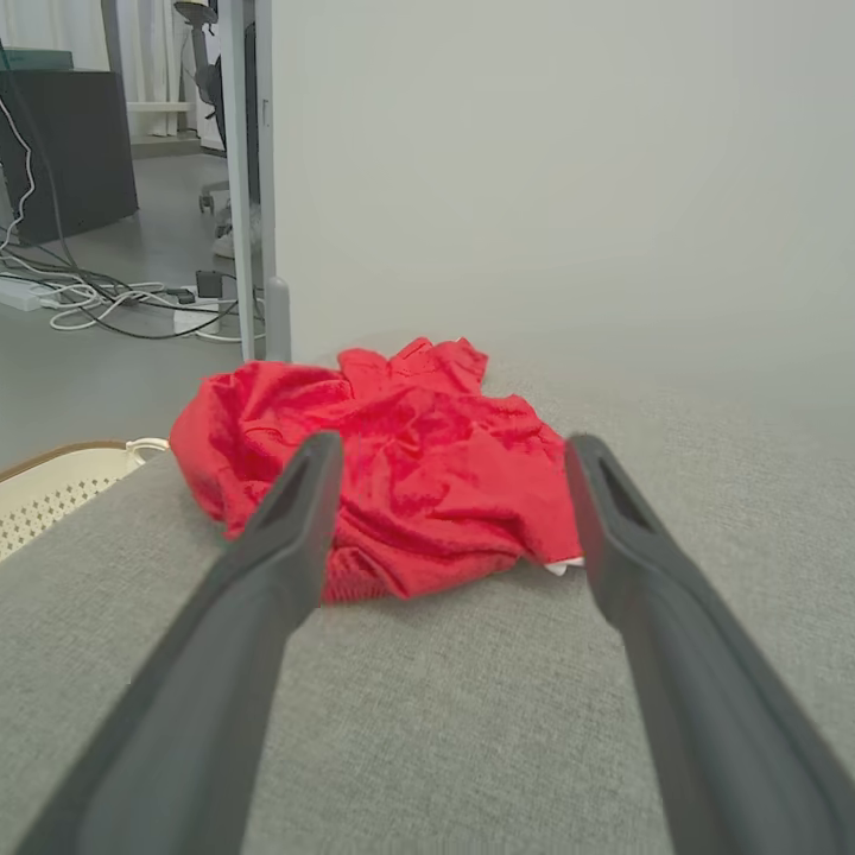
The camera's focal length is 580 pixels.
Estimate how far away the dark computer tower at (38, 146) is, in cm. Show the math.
True size ≈ 46.1 cm
Opposite edges: (32, 71), (46, 241)
Size in the image = sqrt((46 - 32)^2 + (241 - 71)^2) = 171 px
Depth = focal length * true size / size in the image = 580 * 46.1 / 171 = 156.4 cm
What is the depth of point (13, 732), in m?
0.190
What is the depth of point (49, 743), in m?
0.188
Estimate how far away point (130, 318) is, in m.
1.343
